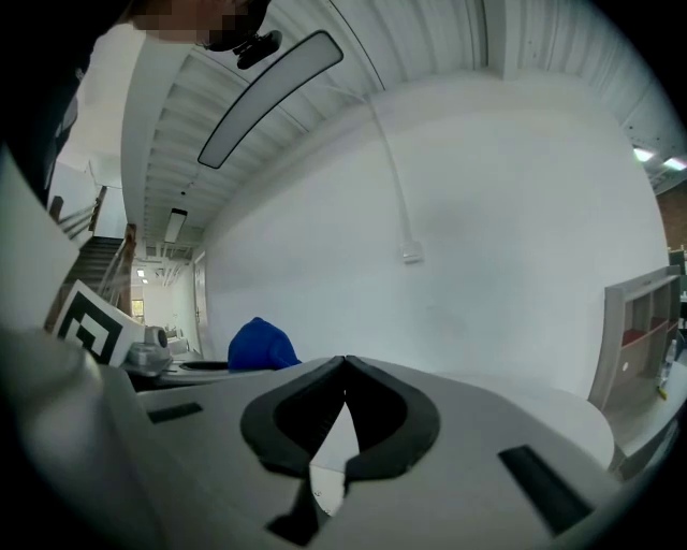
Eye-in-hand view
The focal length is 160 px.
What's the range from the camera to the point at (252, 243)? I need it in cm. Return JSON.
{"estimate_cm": 143.5}
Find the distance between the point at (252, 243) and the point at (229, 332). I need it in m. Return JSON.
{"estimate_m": 1.230}
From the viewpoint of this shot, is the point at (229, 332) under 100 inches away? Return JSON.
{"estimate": true}
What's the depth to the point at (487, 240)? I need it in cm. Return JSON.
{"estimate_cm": 54.3}
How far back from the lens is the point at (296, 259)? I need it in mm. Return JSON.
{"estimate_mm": 1098}
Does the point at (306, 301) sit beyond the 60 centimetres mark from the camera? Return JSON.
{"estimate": true}
